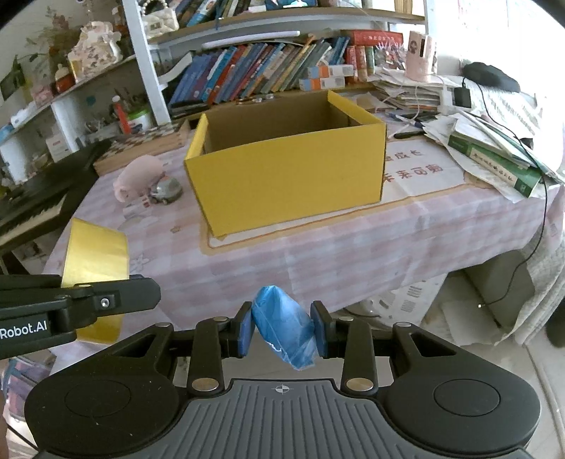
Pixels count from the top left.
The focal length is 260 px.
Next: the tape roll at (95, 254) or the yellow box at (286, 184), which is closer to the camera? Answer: Between the tape roll at (95, 254) and the yellow box at (286, 184), the lens is nearest to the tape roll.
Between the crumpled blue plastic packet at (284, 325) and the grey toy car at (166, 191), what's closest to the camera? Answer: Between the crumpled blue plastic packet at (284, 325) and the grey toy car at (166, 191), the one closer to the camera is the crumpled blue plastic packet.
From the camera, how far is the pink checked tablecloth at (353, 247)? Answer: Along the camera's viewing axis, the pink checked tablecloth at (353, 247) is 336 millimeters out.
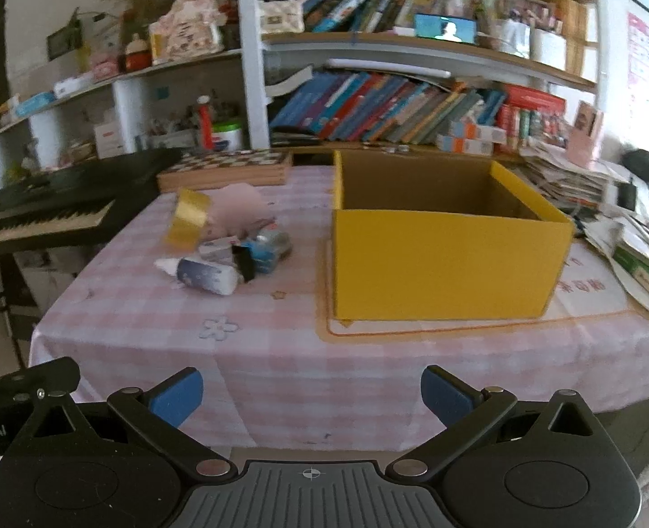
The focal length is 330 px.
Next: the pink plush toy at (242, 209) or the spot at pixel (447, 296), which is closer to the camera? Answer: Between the pink plush toy at (242, 209) and the spot at pixel (447, 296), the lens is nearest to the spot at pixel (447, 296).
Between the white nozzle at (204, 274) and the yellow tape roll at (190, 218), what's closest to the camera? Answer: Between the white nozzle at (204, 274) and the yellow tape roll at (190, 218), the one closer to the camera is the white nozzle.
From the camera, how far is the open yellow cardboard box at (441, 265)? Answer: Along the camera's viewing axis, the open yellow cardboard box at (441, 265) is 288 millimeters out.
